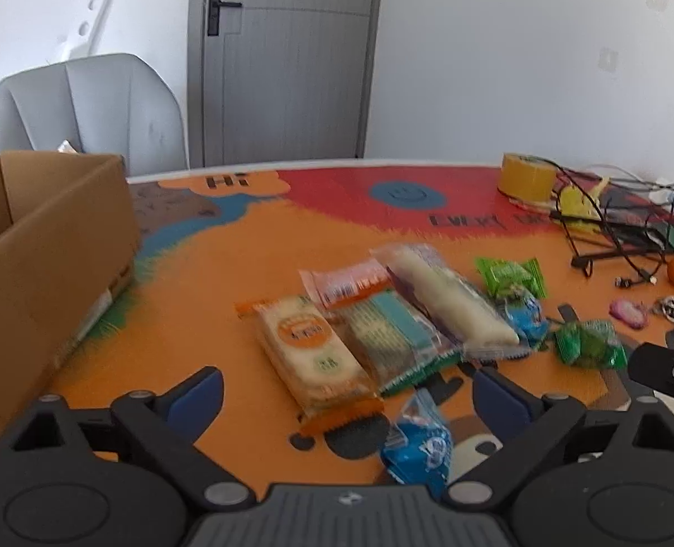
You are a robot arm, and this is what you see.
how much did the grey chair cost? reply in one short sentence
i can't tell what the chair cost from a photo.
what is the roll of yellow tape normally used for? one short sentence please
it's used for sealing boxes and sticking things together.
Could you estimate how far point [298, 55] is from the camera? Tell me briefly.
The camera sees point [298, 55] at a depth of 1.735 m.
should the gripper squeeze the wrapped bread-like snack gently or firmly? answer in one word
gently
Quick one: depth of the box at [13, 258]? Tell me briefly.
The box at [13, 258] appears at a camera distance of 0.164 m.
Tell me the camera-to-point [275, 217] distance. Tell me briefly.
Along the camera's viewing axis, point [275, 217] is 0.415 m out.
